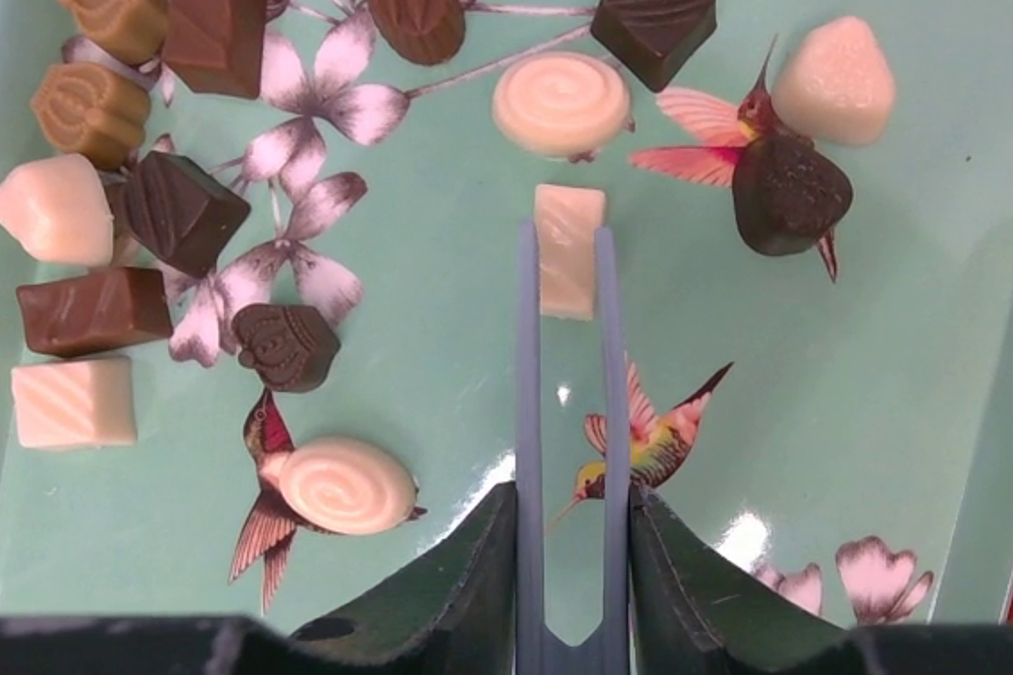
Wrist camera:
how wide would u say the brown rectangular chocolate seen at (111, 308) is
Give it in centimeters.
Roughly 2.1 centimeters

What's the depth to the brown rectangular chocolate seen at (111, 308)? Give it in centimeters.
Roughly 19.1 centimeters

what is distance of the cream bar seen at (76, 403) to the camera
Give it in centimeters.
Roughly 19.3 centimeters

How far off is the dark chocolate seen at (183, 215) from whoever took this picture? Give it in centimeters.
Roughly 18.9 centimeters

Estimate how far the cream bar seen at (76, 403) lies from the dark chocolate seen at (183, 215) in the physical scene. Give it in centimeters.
Roughly 6.1 centimeters

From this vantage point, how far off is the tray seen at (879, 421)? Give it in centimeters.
Roughly 20.4 centimeters

